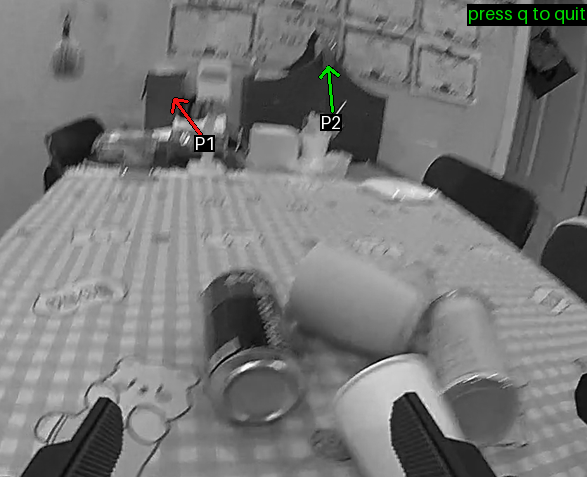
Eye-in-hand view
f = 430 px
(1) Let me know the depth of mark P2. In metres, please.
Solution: 1.13
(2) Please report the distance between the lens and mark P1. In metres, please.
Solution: 1.14
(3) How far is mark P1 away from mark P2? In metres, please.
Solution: 0.43
